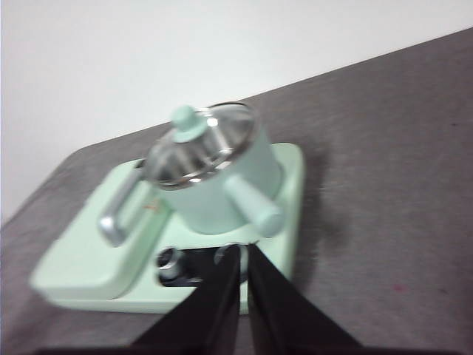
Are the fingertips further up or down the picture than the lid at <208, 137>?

down

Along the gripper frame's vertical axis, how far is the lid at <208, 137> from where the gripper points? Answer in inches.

down 1.3

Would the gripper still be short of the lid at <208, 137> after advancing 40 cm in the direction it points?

no

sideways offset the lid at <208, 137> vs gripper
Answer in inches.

left 1.7

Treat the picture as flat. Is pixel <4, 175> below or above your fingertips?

above

